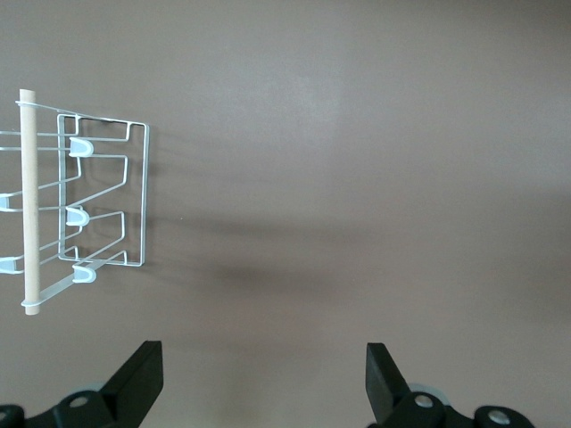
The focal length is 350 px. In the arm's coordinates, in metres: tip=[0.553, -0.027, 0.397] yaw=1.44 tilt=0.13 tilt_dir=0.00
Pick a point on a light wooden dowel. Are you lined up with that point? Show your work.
Light wooden dowel: at (28, 128)
Spot straight below the gripper: (277, 202)
Error right in the image: about -0.255 m
Error up in the image: about 0.115 m
Image right, in the arm's axes = (cos(yaw), sin(yaw)) = (cos(1.44), sin(1.44)) = (0.130, 0.991)
Image up, in the arm's axes = (-sin(yaw), cos(yaw)) = (-0.991, 0.130)
Move = error right * image right + error up * image up = -0.255 * (0.130, 0.991) + 0.115 * (-0.991, 0.130) = (-0.147, -0.238) m
Target = tip + move = (0.553, -0.027) + (-0.147, -0.238) = (0.406, -0.265) m
Distance to move = sqrt((-0.147)^2 + (-0.238)^2) = 0.280 m
Lined up (within 0.02 m)? 0.280 >= 0.02, so no
